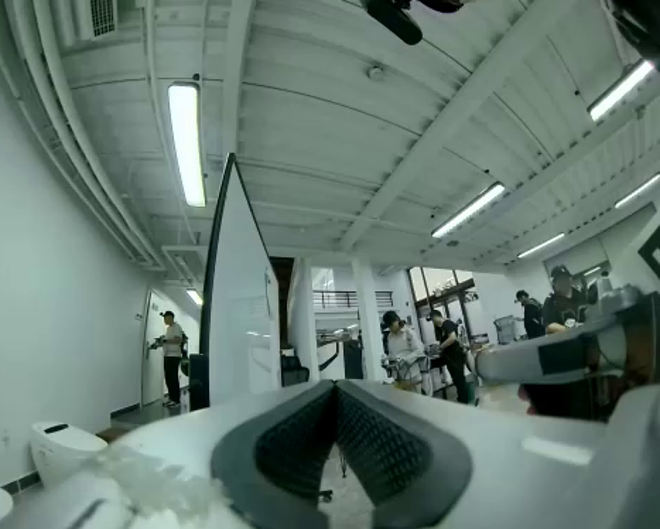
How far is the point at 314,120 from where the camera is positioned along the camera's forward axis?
164.2 cm

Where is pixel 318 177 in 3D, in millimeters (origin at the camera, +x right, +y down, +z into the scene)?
(-122, -964, 2264)

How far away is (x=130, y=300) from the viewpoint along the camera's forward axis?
278.5 centimetres

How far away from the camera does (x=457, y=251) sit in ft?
13.731

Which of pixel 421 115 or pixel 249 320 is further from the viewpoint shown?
pixel 421 115

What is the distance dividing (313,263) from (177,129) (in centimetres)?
279.2

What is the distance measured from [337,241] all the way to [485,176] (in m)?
2.384

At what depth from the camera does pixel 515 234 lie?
3.667 metres

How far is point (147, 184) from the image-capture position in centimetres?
192.1

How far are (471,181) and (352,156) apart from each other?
166.5 centimetres

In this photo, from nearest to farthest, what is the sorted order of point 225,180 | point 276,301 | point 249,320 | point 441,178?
point 225,180
point 249,320
point 276,301
point 441,178

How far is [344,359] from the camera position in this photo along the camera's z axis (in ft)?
10.297

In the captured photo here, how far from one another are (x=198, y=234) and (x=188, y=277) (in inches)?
56.69

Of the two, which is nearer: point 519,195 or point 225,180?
point 225,180

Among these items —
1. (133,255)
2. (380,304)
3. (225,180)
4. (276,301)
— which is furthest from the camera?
(380,304)

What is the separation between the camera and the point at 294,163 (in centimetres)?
204.6

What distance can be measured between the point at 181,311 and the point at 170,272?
94.7 cm

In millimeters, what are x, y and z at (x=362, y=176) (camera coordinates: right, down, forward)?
(368, -998, 2297)

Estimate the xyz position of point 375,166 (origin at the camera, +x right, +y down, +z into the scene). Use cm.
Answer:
(49.0, -106.5, 217.2)

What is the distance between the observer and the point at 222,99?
1.236m

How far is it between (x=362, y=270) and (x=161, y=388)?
4436mm

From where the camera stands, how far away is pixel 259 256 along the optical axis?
99.1 cm

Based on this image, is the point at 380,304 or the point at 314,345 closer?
the point at 314,345
